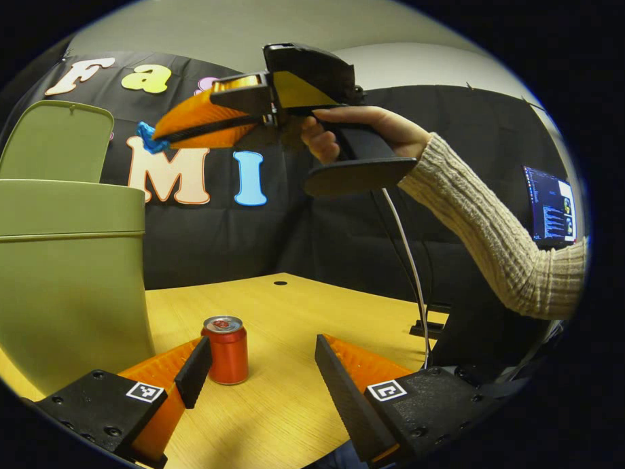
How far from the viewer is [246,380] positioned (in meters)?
0.211

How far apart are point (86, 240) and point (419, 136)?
294mm

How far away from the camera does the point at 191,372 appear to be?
7.8cm

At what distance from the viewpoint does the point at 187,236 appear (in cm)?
66.9

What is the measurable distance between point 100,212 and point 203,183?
69.8 centimetres

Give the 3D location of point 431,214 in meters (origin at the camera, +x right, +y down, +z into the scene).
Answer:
(0.575, -0.108, 0.912)

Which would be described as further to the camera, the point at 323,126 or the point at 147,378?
the point at 323,126

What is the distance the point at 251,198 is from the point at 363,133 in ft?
2.570

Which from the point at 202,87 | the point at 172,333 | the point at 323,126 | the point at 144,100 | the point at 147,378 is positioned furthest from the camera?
the point at 202,87

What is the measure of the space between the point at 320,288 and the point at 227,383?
1.880 feet

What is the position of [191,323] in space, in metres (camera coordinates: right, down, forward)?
(-0.250, 0.222, 0.372)

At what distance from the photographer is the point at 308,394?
19.5 cm

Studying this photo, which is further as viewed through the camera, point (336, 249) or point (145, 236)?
point (336, 249)

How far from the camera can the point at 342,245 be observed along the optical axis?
1.069 meters

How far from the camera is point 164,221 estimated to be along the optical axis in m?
0.601

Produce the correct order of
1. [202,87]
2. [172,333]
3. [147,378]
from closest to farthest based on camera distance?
1. [147,378]
2. [172,333]
3. [202,87]

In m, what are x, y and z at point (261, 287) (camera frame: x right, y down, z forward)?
(-0.179, 0.218, 0.743)

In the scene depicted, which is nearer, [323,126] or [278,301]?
[323,126]

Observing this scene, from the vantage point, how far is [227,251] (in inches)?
31.11

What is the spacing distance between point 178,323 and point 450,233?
3.603 feet

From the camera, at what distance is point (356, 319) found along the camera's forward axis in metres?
0.468

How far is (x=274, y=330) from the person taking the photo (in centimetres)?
39.2

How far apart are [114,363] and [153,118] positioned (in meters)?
0.889
